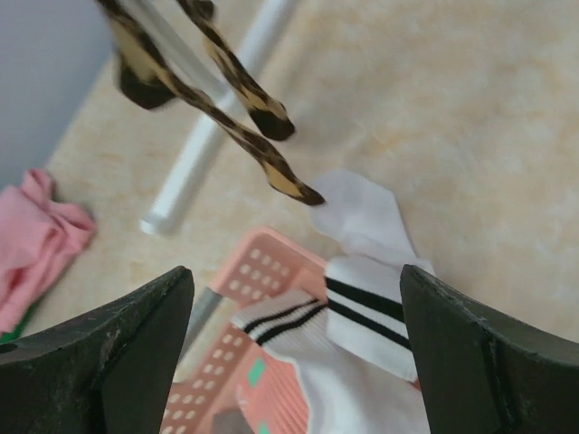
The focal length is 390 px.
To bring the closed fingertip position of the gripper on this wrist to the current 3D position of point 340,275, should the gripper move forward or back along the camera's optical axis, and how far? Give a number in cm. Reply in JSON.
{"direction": "forward", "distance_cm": 10.7}

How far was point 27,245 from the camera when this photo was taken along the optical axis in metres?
0.516

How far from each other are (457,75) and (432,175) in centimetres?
11.2

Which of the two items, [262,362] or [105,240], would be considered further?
[105,240]

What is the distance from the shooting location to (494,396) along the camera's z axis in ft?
0.249

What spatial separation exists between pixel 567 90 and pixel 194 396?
40.8cm

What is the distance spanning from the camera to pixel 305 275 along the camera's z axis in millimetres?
358

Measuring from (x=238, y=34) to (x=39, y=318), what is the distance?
46.9 centimetres

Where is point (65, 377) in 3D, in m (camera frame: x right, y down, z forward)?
(-0.040, 0.029, 0.071)

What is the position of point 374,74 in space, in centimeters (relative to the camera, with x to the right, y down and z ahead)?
(9.3, -15.6, 42.4)

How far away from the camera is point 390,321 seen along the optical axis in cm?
23.6

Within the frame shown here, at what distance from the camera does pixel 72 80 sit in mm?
715

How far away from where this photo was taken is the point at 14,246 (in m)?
0.523

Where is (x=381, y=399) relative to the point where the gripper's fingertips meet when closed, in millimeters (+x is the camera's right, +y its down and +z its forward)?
(58, 100, 106)

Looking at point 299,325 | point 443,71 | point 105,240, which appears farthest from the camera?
point 105,240

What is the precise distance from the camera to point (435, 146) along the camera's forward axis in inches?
14.04

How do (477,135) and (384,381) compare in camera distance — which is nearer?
(384,381)

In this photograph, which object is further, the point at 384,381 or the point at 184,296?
the point at 384,381

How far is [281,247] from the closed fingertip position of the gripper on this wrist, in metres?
0.164

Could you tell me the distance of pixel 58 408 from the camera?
0.227ft

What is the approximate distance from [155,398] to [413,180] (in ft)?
0.976

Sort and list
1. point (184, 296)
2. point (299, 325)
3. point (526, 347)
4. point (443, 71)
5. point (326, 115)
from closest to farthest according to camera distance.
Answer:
1. point (526, 347)
2. point (184, 296)
3. point (299, 325)
4. point (443, 71)
5. point (326, 115)

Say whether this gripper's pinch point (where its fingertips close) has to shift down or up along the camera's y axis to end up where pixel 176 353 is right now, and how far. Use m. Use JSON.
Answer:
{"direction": "down", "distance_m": 0.024}

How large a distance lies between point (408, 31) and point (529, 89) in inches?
5.99

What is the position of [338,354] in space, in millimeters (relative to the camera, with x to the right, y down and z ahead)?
(35, 96, 271)

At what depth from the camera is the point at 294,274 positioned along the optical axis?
357mm

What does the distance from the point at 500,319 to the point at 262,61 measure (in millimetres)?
492
